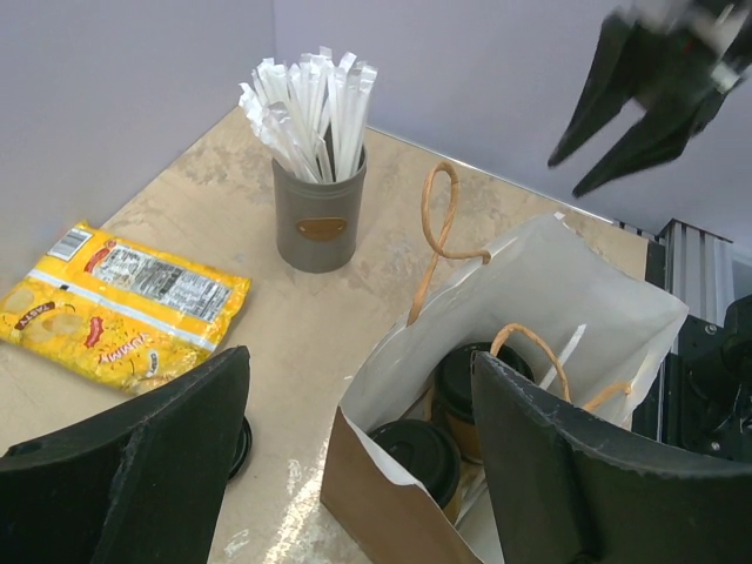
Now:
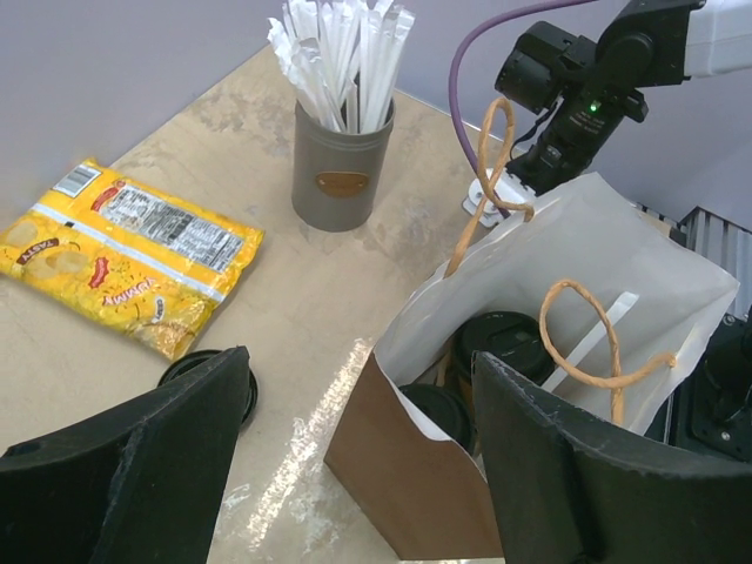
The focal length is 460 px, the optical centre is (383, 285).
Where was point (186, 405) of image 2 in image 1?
on the gripper
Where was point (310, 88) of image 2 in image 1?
[283, 146]
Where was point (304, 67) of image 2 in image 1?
[275, 128]
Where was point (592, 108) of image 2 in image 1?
moved
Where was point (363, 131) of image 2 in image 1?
[338, 178]
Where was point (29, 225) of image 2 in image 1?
[26, 290]
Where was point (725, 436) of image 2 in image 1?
[715, 446]
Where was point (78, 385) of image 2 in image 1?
hidden
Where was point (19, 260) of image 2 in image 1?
[17, 325]
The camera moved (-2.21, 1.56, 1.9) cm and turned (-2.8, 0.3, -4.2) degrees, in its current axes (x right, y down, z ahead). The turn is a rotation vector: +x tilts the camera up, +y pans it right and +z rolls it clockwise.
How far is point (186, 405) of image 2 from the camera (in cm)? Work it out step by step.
Match in image 1: it moves with the camera, so can't triangulate
Depth ≈ 10.0 cm
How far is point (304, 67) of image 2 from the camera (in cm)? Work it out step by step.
Match in image 1: (275, 128)
Lens distortion: small
With the camera's turn undone = (275, 128) rotated by (2.8, -0.3, 4.2) degrees = (283, 94)
Shift in y = 94 - 67 = 27 px
Pixels from centre = 94 - 285 = -191 px
Depth = (focal length * move down - pixels from centre * move ahead) / shift = (460 * 1.56 - (-191) * 1.9) / 27 = (717.6 - (-362.9)) / 27 = 1080.5 / 27 = 40.0 cm
